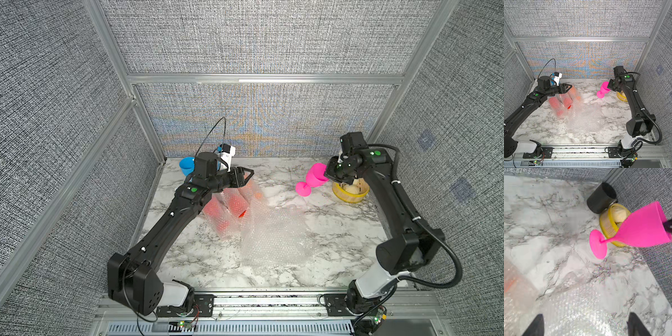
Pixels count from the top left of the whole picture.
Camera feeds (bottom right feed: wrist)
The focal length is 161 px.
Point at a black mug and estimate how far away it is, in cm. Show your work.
Pixel: (601, 199)
Endpoints: (591, 210), (613, 188)
Apparent size = sqrt((613 - 591)^2 + (210 - 188)^2) = 31 px
Actual size ≈ 12.2 cm
Distance from the camera = focal length * actual size / apparent size = 161 * 12.2 / 31 = 63.4 cm
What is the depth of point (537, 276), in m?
0.396
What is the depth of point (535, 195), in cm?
51.4
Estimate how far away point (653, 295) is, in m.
0.628
